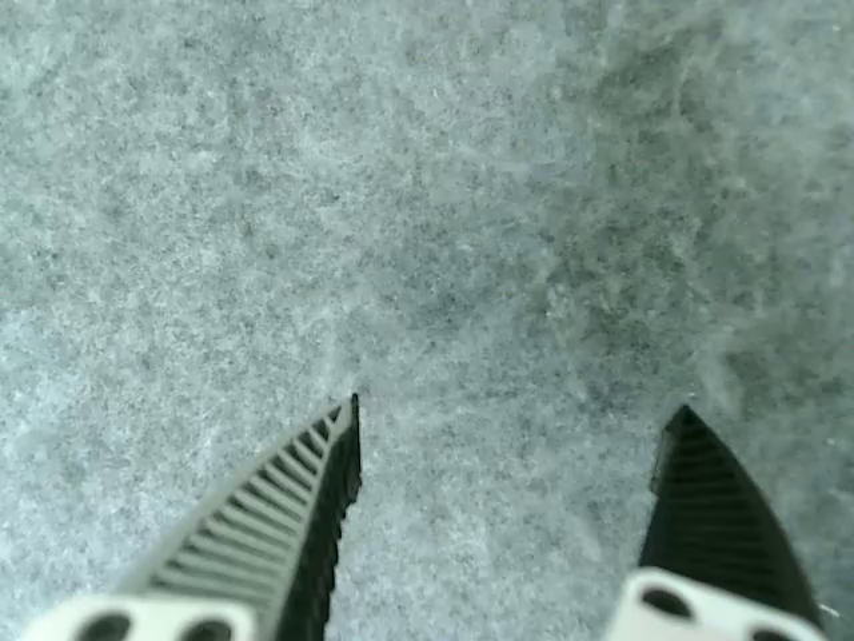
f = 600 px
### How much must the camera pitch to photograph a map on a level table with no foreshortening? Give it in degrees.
10

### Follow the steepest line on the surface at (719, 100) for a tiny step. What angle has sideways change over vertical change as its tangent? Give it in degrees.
90

